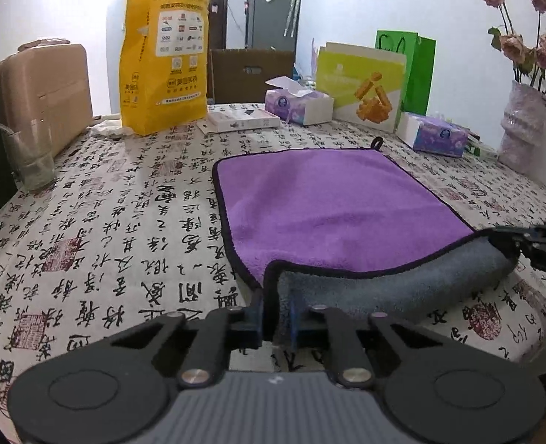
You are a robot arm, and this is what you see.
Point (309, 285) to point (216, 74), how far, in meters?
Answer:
About 1.245 m apart.
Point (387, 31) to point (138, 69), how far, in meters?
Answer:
About 0.640 m apart.
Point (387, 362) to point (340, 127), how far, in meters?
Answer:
About 0.590 m apart.
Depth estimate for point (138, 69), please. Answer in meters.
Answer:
The camera is 0.438 m from point (138, 69).
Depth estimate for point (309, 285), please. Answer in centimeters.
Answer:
18.1 cm, roughly.
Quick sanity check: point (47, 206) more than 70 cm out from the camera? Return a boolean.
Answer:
False
